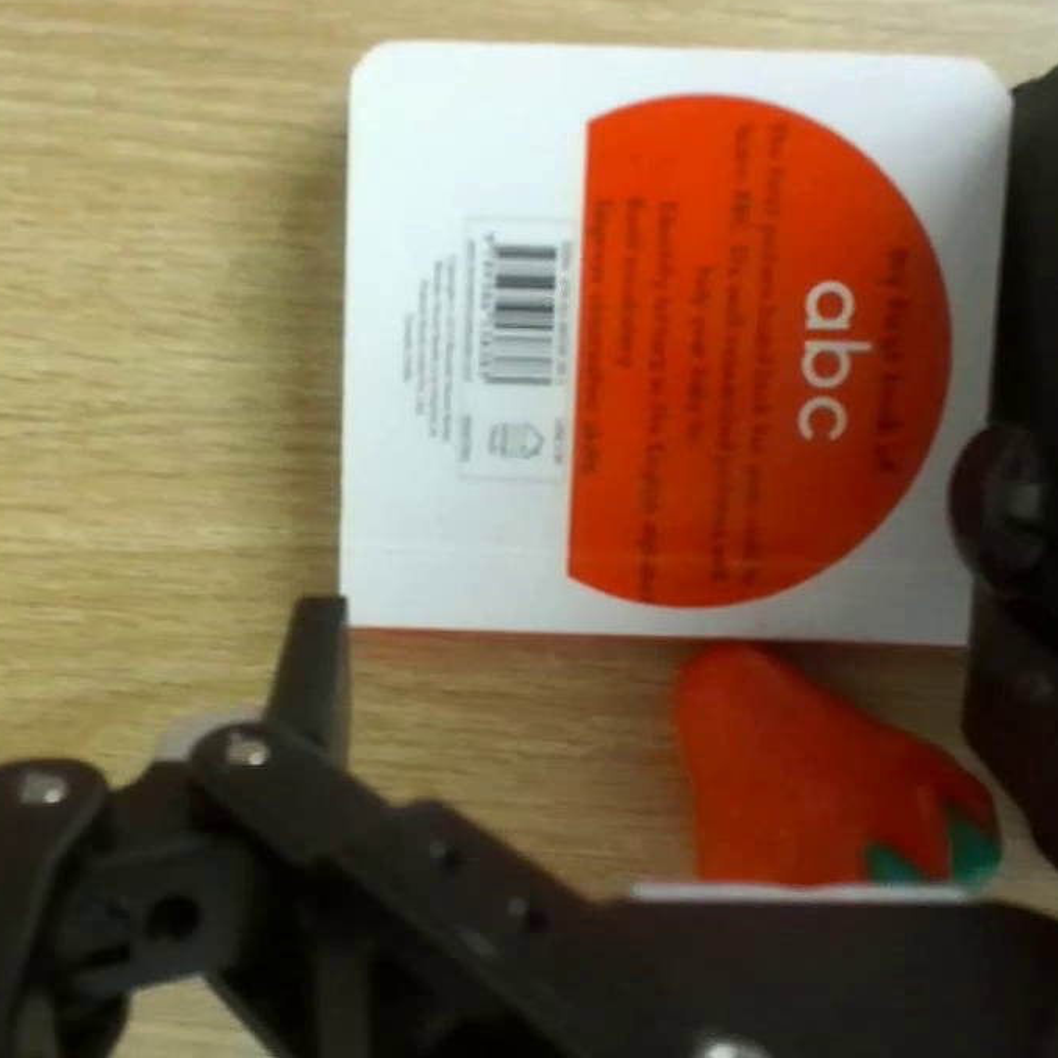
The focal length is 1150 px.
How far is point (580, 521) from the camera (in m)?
0.179
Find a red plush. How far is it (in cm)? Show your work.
Position in the image: (799, 785)
Endpoints: (682, 768), (959, 760)
Size in pixels = √((959 - 682)² + (768 - 760)²) = 277 px
Real size ≈ 4.0 cm
Distance from the camera = focal length · real size / size in pixels = 1150 · 4.0 / 277 = 16.6 cm
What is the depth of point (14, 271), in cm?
19.2
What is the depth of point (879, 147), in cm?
17.4
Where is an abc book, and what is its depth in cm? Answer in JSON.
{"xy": [683, 338], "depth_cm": 17.6}
